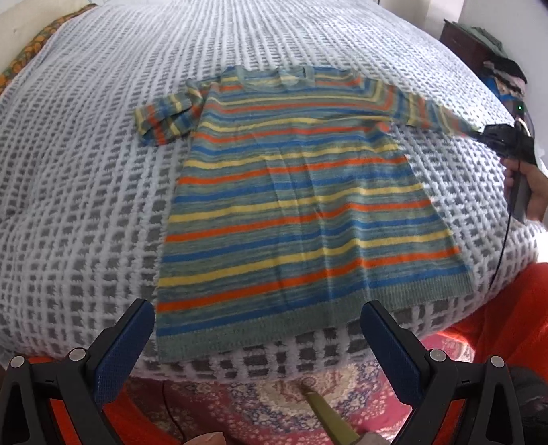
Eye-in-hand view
[request] What's the range from the camera to the small knit sweater at (299, 205)? Measure in inches.
[reply] About 11.9 inches
[request] What's the range from the camera to the patterned rug at (283, 398)? Measure in inches.
[reply] About 23.0 inches
[request] What's the range from the camera to the spot at (155, 286)? Measure in inches.
[reply] About 9.9 inches
[request] What's the range from the camera to the spot at (333, 119)? Measure in inches.
[reply] About 15.1 inches
